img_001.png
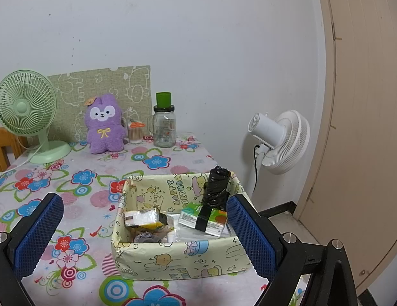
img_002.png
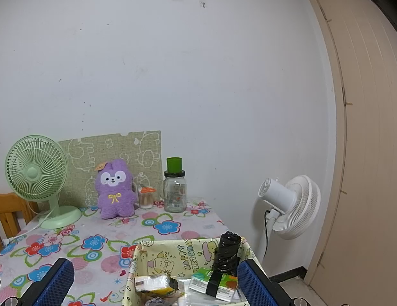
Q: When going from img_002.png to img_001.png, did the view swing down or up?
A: down
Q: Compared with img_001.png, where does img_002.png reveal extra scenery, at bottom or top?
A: top
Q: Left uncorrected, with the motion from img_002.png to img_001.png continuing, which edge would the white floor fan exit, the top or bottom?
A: top
